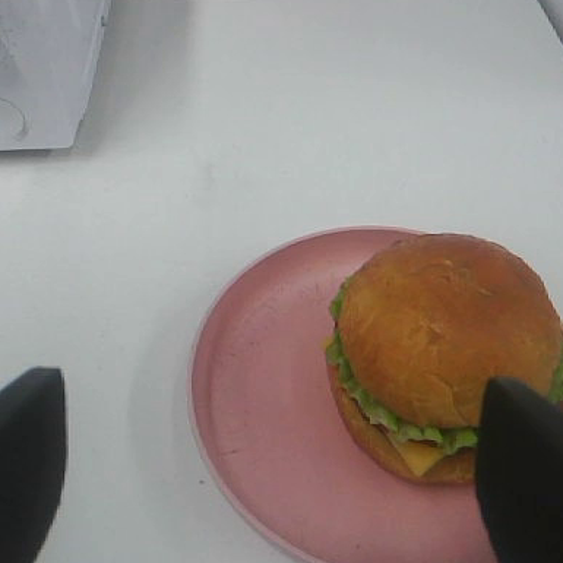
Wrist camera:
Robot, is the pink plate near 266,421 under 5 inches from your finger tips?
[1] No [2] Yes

1

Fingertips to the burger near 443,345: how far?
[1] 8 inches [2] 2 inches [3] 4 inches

1

